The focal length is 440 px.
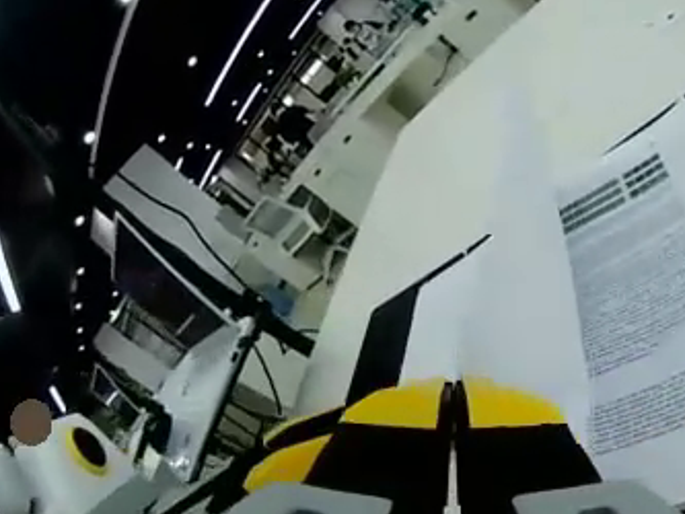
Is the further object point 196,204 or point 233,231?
point 196,204

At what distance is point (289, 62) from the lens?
5516 millimetres

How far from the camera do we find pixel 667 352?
18.3cm

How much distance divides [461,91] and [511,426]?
961 millimetres

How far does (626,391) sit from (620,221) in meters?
0.136

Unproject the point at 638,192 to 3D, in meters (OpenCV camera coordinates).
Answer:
(0.217, -0.043, 0.265)

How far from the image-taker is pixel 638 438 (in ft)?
0.563

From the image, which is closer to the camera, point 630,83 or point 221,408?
point 630,83

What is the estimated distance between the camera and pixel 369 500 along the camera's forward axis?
64 millimetres

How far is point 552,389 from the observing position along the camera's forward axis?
0.816 ft

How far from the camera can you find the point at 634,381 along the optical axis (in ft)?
0.635

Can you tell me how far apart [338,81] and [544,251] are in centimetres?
569.1

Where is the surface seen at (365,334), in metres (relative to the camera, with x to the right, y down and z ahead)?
(0.029, 0.107, 0.596)

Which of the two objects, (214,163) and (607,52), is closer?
(607,52)

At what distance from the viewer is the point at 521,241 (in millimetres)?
374

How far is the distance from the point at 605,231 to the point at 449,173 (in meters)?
0.409

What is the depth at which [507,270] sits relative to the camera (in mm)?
372

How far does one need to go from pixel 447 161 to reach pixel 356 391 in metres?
0.419

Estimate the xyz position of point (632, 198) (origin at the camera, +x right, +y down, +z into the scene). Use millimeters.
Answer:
(213, -39, 268)

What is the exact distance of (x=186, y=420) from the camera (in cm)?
66.2

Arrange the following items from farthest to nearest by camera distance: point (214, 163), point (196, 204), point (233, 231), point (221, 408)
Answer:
1. point (214, 163)
2. point (196, 204)
3. point (233, 231)
4. point (221, 408)

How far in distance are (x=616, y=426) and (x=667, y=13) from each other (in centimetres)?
47.4

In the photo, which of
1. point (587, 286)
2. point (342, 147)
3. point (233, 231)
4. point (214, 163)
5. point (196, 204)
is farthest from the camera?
point (214, 163)
